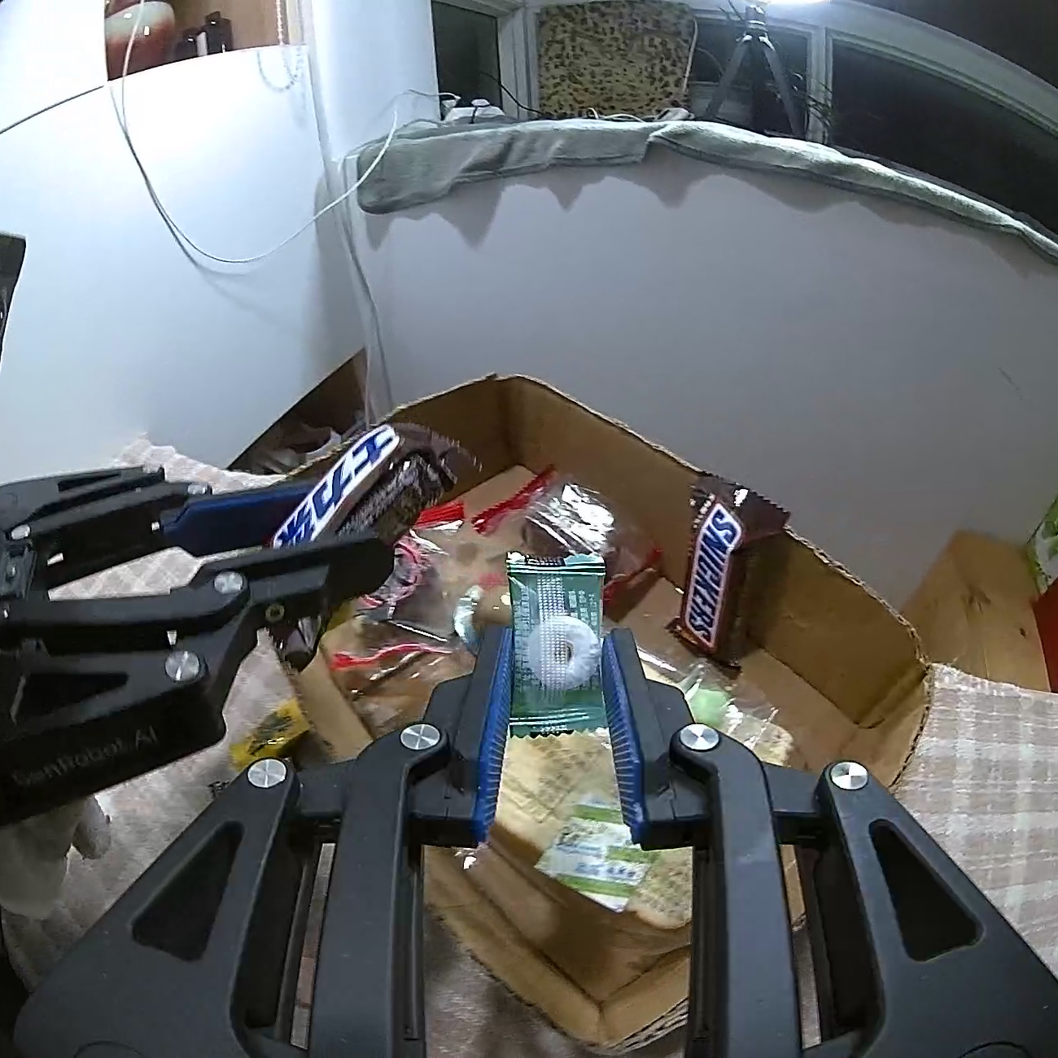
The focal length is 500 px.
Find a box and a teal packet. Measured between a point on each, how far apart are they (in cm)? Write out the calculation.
Box: pixel (844, 670), depth: about 17.2 cm
Teal packet: pixel (555, 592), depth: about 12.4 cm
Gap in the image plane: about 12.6 cm
Depth gap = 17.2 - 12.4 = 4.8 cm
Distance = sqrt(gap in the image plane^2 + depth gap^2) = sqrt(12.6^2 + 4.8^2) = 13.5 cm
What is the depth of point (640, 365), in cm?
60.2
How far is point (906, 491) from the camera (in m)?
0.557
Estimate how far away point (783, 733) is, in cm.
14.7
